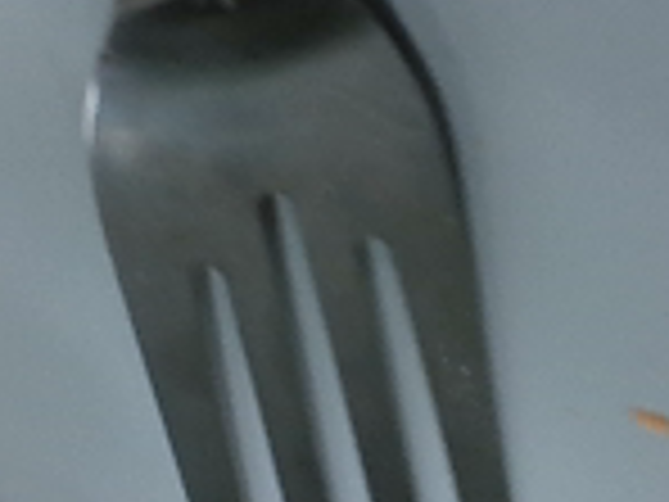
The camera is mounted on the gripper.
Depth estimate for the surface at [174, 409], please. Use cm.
17.9
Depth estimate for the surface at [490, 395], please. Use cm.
17.7
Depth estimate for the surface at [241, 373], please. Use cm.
17.8
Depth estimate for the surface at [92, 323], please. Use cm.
17.6
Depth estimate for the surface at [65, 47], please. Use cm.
16.2
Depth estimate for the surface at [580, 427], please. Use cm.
18.1
